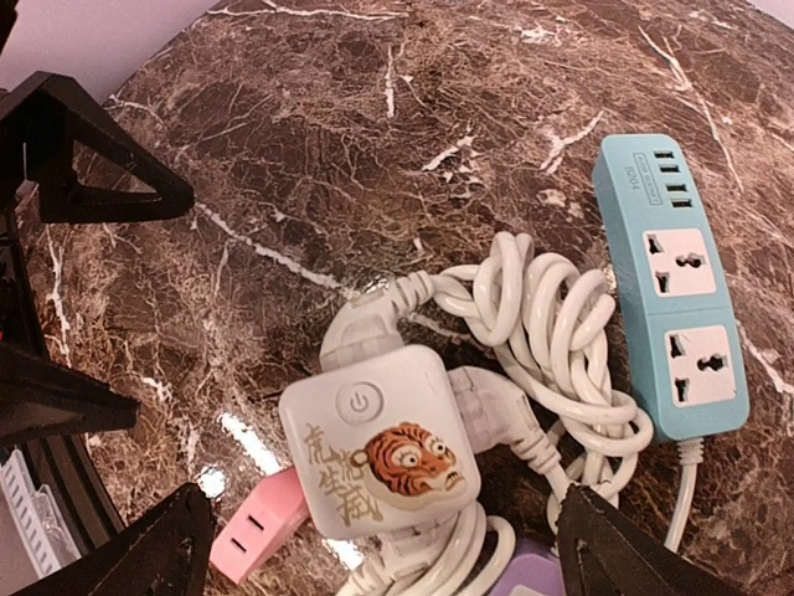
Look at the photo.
Operator: I'm aiming for the blue power strip at (682, 335): left or right from here?
Robot: right
Operator: What's the straight-line gap from fingertip to the pink plug at (274, 509) in millimetres? Roughly is fine. Don't use digits.
Robot: fifty-nine millimetres
Operator: Vertically, in the tool's frame, how far is it from the tool tip's line to the blue power strip at (682, 335) in millimetres? Roughly is fine. Don't use digits.
Robot: up by six millimetres
Operator: How much approach distance remains between the fingertips and the blue power strip at (682, 335) in millimetres? Roughly is fine. Don't use digits.
Robot: seventy-two millimetres
